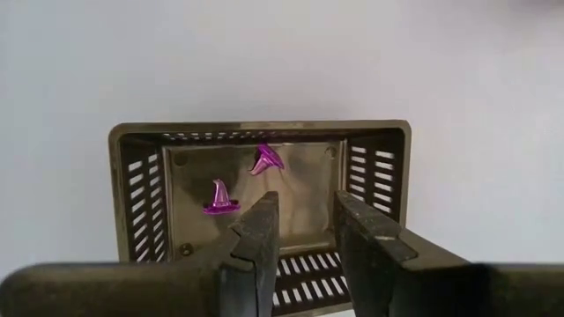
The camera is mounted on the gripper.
Lateral offset, tool tip to the small purple trinket at column 224, row 206? [m] Tell me briefly.
=> 0.048 meters to the left, more or less.
If we only count the gripper's forward direction, how far is the small purple trinket at column 224, row 206 from the fingertips? [m] Tell me briefly.
=> The small purple trinket at column 224, row 206 is 0.068 meters ahead.
